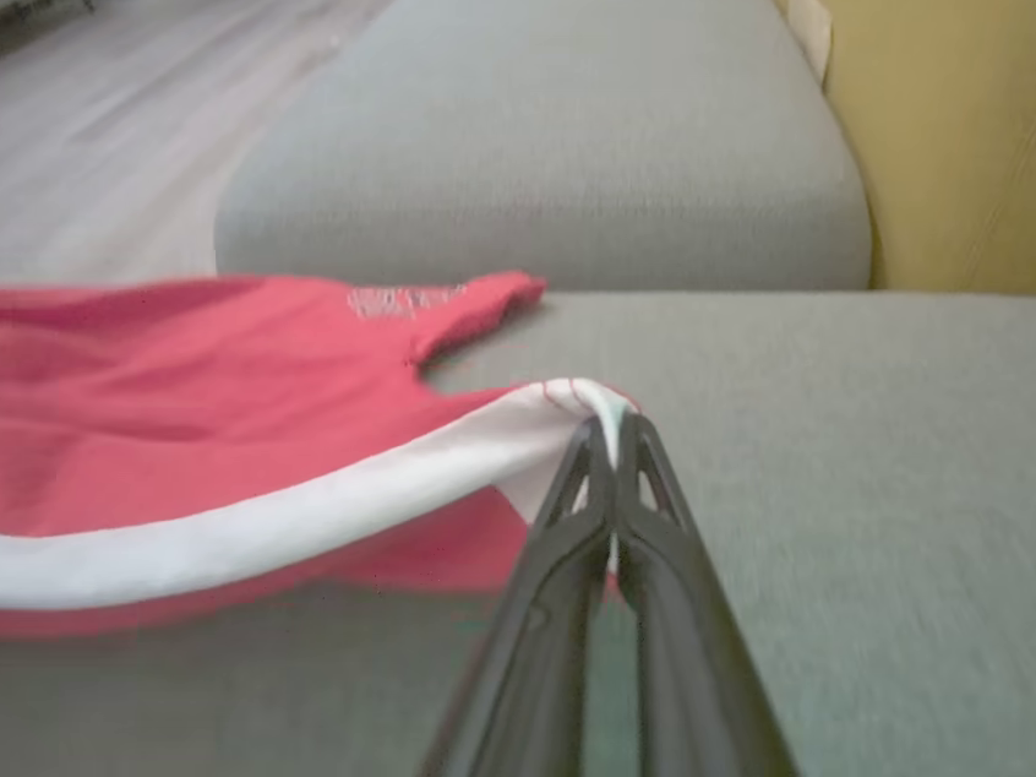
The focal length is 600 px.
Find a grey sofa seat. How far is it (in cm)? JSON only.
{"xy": [566, 128], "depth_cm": 49.5}
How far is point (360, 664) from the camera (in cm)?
18.0
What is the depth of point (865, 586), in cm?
19.6
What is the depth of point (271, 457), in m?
0.196
